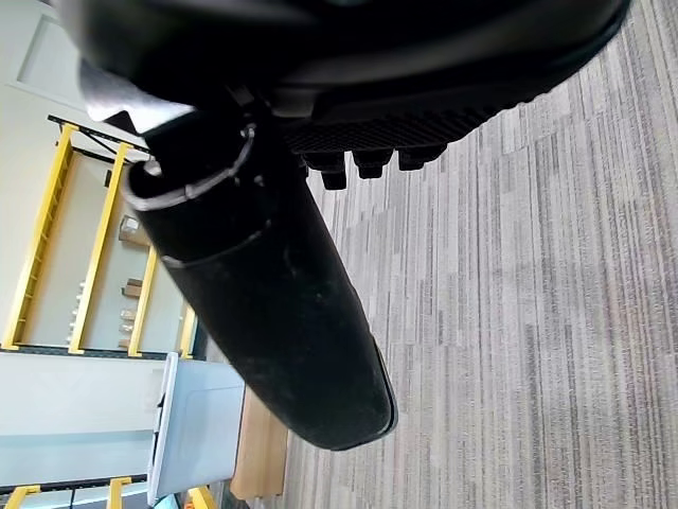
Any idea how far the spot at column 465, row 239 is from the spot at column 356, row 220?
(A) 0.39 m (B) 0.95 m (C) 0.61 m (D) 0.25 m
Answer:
C
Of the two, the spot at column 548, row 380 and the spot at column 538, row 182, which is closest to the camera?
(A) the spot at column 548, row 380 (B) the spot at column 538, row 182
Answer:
A
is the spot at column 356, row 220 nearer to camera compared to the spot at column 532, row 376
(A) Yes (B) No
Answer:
B
